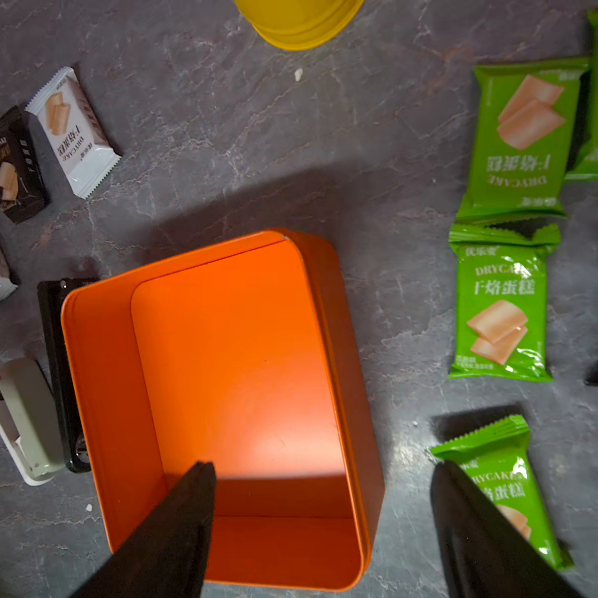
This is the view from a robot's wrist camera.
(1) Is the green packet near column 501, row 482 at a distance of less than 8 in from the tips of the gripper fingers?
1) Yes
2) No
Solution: 1
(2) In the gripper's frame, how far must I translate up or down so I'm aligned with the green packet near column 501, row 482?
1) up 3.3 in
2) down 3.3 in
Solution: 2
